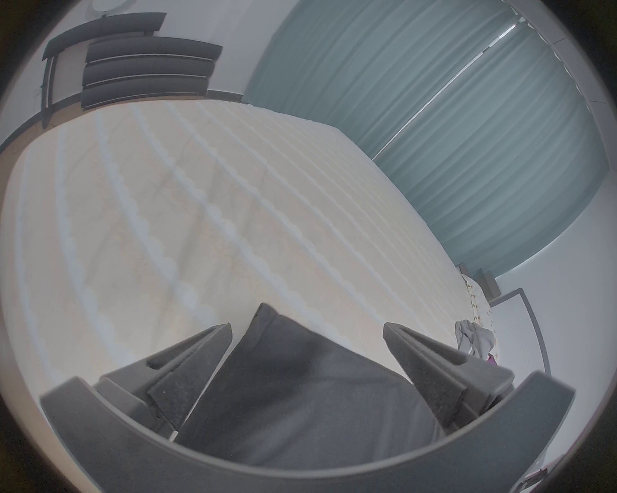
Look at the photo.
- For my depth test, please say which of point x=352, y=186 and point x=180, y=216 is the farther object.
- point x=352, y=186
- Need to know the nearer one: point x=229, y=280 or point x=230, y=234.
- point x=229, y=280
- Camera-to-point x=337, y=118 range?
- 125.4 centimeters
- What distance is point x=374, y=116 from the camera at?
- 110.9 centimeters
